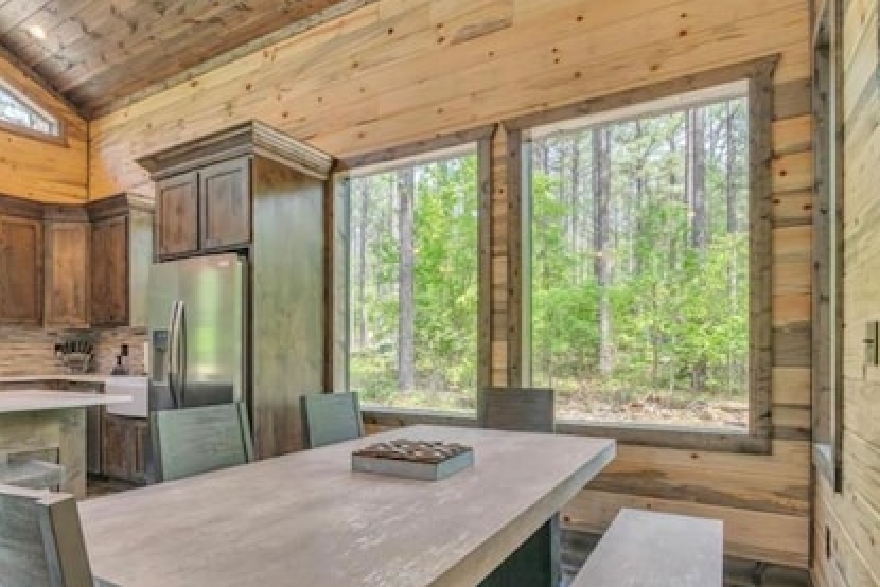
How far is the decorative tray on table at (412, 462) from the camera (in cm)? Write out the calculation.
Edge pixels: (351, 456), (473, 463)
Real span ≈ 36.8 cm
Span in the image = √((473 - 351)² + (463 - 456)²) = 122 px
Focal length ≈ 590 px
Distance = focal length · real span / span in the image = 590 · 36.8 / 122 = 178.0 cm
